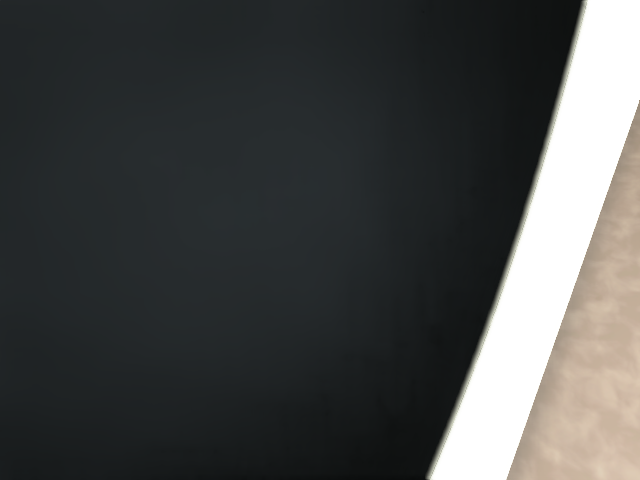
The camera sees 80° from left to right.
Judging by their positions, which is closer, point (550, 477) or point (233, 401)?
point (233, 401)

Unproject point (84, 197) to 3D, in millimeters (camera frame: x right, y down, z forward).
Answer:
(-42, -8, 68)

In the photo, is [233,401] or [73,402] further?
[233,401]

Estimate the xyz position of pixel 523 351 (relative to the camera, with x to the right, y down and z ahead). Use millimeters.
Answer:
(23, 13, 44)

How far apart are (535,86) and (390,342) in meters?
0.258

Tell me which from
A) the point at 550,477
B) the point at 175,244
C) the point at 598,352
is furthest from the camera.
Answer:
the point at 598,352

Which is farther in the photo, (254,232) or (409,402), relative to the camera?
(409,402)

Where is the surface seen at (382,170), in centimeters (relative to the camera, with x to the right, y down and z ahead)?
(2.5, -2.8, 15.2)

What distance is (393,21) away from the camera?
129 mm

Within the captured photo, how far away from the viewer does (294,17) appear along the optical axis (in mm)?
94

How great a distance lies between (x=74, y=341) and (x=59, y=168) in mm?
33

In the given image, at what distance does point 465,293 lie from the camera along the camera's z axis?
0.329 metres

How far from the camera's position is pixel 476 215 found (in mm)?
286

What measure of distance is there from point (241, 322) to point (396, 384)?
0.167m

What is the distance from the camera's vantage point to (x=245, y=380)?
0.119 m

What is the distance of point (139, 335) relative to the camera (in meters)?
0.085

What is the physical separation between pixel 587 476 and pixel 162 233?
82.4cm

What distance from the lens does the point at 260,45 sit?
0.291 feet

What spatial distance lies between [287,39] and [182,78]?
32mm

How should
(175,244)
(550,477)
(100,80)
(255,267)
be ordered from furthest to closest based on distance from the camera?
1. (550,477)
2. (255,267)
3. (175,244)
4. (100,80)

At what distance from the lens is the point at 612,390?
2.254 feet

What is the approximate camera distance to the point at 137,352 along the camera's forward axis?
0.085 metres

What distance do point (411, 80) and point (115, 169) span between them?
0.119 metres
